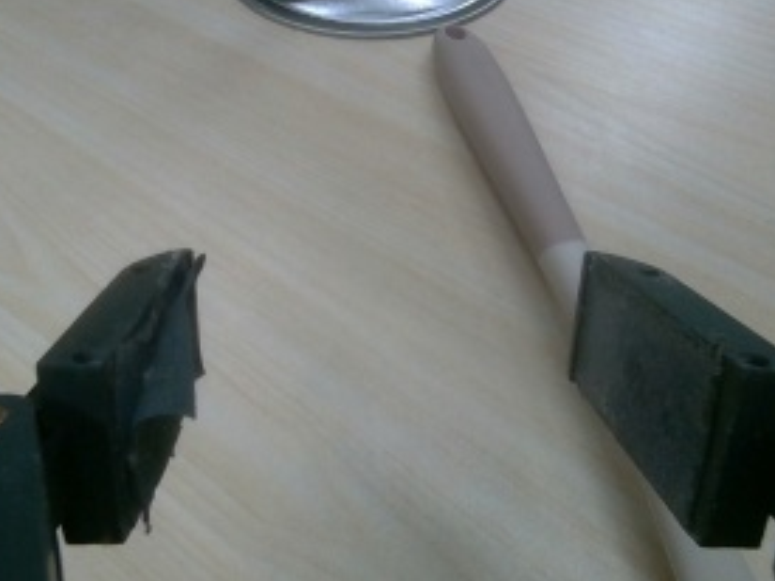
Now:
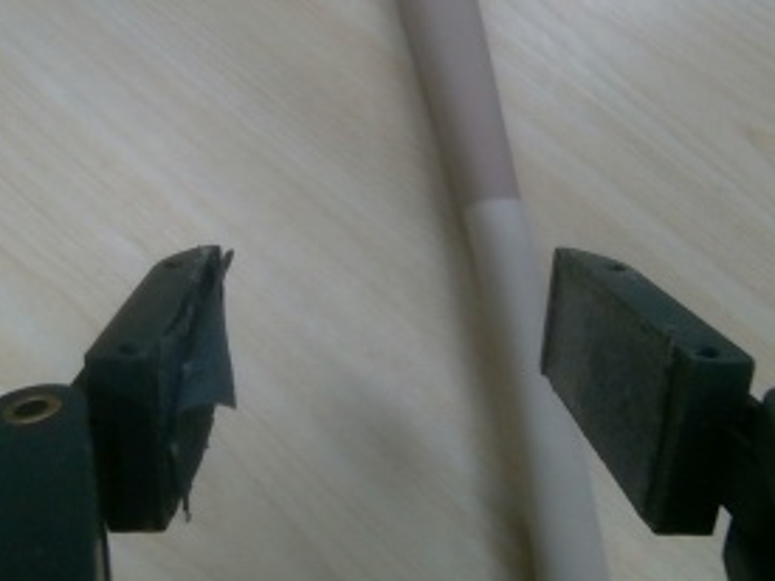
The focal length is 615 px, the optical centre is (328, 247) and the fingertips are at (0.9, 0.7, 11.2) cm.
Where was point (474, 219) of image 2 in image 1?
[547, 263]
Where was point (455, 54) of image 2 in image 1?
[506, 141]
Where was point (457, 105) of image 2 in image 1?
[515, 178]
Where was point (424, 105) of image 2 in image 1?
[486, 185]
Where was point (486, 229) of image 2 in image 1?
[560, 270]
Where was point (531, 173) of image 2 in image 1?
[589, 226]
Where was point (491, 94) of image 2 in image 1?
[543, 166]
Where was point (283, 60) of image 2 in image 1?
[363, 167]
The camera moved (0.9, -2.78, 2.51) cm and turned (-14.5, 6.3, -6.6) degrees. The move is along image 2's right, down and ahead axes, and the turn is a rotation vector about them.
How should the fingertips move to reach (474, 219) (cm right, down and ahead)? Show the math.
Match in image 1: (547, 263)
Lens distortion: small
Without the rotation = (547, 263) rotated by (14.5, -6.3, 6.6) degrees = (483, 128)
Shift in y = 128 − 219 = -91 px
Pixels from centre = 128 − 247 = -119 px
Depth = (focal length × move down − pixels from centre × move ahead) ÷ shift = (615 × (-2.78) − (-119) × 2.51) ÷ (-91) = (-1709.7 − (-298.69)) ÷ (-91) = -1411.01 ÷ (-91) = 15.5 cm
Right of the camera = (x − centre x) × depth ÷ focal length = (474 − 328) × 15.5 ÷ 615 = 3.7 cm
Down from the camera = (y − centre y) × depth ÷ focal length = (219 − 247) × 15.5 ÷ 615 = -0.7 cm
Offset = (right, down, depth) − fingertips = (3.7, -0.7, 15.5) − (0.9, 0.7, 11.2) = (2.8, -1.4, 4.3) cm
Would closing now pinch that exact spot? no
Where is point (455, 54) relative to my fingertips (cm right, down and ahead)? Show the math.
Match in image 1: (506, 141)
Lens distortion: small
Without the rotation = (506, 141) rotated by (14.5, -6.3, 6.6) degrees = (466, -6)
Shift in y = -6 − 54 = -60 px
Pixels from centre = -6 − 247 = -253 px
Depth = (focal length × move down − pixels from centre × move ahead) ÷ shift = (615 × (-2.78) − (-253) × 2.51) ÷ (-60) = (-1709.7 − (-635.03)) ÷ (-60) = -1074.67 ÷ (-60) = 17.9 cm
Right of the camera = (x − centre x) × depth ÷ focal length = (455 − 328) × 17.9 ÷ 615 = 3.7 cm
Down from the camera = (y − centre y) × depth ÷ focal length = (54 − 247) × 17.9 ÷ 615 = -5.6 cm
Offset = (right, down, depth) − fingertips = (3.7, -5.6, 17.9) − (0.9, 0.7, 11.2) = (2.8, -6.3, 6.7) cm
Would closing now pinch that exact spot? no
